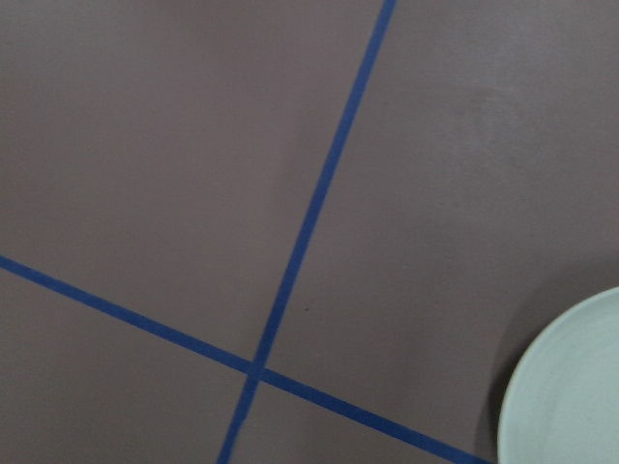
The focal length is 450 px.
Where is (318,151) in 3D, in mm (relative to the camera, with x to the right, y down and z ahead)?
(7, -66, 371)

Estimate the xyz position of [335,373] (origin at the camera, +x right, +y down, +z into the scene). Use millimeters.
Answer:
(19, 109, 339)

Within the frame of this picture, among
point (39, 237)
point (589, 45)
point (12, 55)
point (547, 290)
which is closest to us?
point (547, 290)

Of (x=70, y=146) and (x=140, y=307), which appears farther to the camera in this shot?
(x=70, y=146)

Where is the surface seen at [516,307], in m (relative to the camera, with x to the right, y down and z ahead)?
(0.150, 0.056, 0.322)

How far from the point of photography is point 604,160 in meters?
0.328

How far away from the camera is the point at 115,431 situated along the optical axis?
0.355 metres

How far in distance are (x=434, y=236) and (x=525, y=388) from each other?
12.2 cm

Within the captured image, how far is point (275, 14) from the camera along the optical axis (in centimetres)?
39.9

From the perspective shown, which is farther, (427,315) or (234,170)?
(234,170)

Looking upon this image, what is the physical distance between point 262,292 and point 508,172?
21.2 cm

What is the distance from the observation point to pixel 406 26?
1.241ft

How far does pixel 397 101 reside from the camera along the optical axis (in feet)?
1.202

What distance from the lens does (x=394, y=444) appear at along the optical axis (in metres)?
0.322

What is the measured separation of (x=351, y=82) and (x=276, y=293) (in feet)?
0.612

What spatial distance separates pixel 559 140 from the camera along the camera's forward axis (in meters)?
0.337

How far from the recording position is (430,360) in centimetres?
32.8

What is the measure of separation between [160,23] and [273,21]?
11.2 cm

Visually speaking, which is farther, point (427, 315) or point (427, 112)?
point (427, 112)

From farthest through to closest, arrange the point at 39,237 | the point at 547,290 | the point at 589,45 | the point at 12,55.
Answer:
the point at 12,55 → the point at 39,237 → the point at 589,45 → the point at 547,290

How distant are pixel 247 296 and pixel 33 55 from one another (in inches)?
12.87

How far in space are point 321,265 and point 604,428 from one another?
0.224 m

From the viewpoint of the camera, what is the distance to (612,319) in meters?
0.308
